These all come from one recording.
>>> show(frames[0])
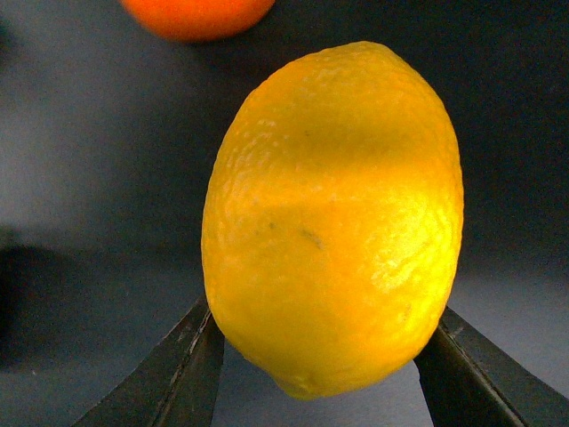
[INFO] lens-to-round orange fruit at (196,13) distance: 17.7 centimetres
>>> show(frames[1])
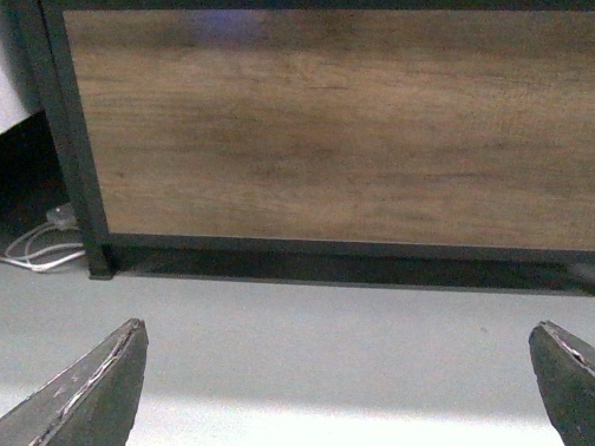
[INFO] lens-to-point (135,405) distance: 9.3 centimetres
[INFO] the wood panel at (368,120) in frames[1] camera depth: 74.7 centimetres
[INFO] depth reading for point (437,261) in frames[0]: 6.6 centimetres
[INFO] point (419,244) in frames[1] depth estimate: 86.7 centimetres
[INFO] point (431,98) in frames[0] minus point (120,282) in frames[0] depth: -13.2 centimetres
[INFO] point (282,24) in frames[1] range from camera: 68.5 centimetres
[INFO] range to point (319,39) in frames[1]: 69.0 centimetres
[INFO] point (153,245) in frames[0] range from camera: 21.2 centimetres
